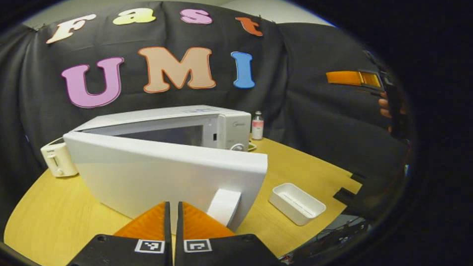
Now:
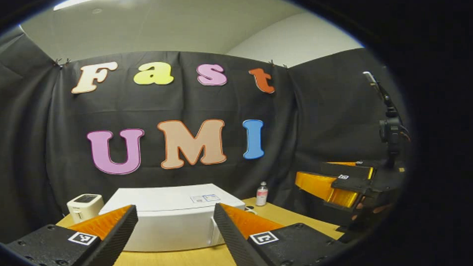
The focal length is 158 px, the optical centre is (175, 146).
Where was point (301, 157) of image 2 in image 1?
[293, 95]
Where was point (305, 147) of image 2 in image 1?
[296, 86]
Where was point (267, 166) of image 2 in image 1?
[259, 97]
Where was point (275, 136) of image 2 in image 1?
[266, 71]
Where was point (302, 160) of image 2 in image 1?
[293, 98]
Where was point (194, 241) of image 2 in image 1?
hidden
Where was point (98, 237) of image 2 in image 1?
on the gripper
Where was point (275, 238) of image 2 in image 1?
on the gripper
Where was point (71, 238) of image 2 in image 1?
on the gripper
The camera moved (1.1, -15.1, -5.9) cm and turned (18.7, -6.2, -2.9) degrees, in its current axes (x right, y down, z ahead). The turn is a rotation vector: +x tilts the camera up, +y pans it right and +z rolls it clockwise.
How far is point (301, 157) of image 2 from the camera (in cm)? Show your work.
In image 1: (293, 95)
Lens distortion: too large to triangulate
Estimated depth ≈ 76.3 cm
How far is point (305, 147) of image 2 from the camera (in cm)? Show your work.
In image 1: (296, 86)
Lens distortion: too large to triangulate
Estimated depth ≈ 75.7 cm
